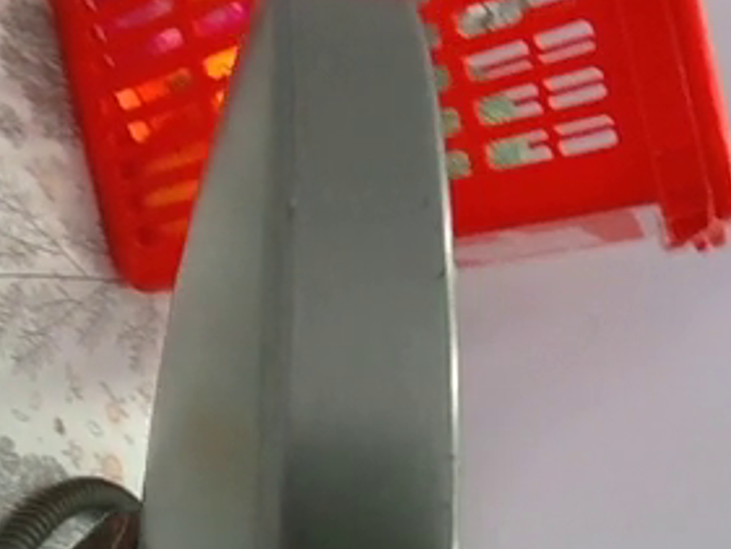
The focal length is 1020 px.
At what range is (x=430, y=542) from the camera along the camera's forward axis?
0.212 ft

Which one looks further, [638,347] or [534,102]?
[638,347]

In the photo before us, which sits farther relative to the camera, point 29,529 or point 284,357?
point 29,529

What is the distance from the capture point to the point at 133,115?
427 millimetres

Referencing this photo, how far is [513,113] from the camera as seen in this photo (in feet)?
1.230

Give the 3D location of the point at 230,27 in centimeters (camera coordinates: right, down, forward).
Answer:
(-5.3, -9.5, 40.9)

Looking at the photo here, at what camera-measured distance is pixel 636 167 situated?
35.0cm

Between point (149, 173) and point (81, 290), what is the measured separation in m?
0.056

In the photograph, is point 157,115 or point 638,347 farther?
point 638,347

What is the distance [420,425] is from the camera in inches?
2.60

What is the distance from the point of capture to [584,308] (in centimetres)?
94.3

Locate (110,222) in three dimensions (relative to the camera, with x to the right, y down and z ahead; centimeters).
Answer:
(-10.9, -2.2, 43.6)

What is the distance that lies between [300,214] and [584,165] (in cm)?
29.8

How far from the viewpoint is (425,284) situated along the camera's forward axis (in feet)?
0.231

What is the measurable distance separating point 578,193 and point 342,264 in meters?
0.301

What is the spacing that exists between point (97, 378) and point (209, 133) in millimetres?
107

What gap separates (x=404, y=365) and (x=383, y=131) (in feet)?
0.067

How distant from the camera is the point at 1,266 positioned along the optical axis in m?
0.362

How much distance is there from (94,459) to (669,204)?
0.742 ft

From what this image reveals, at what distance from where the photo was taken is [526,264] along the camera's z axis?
0.965 m

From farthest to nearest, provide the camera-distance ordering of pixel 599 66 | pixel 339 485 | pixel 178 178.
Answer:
pixel 178 178, pixel 599 66, pixel 339 485

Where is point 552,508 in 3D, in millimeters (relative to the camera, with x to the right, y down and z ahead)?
(167, 210, 917)

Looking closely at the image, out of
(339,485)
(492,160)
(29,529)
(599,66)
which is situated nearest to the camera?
(339,485)
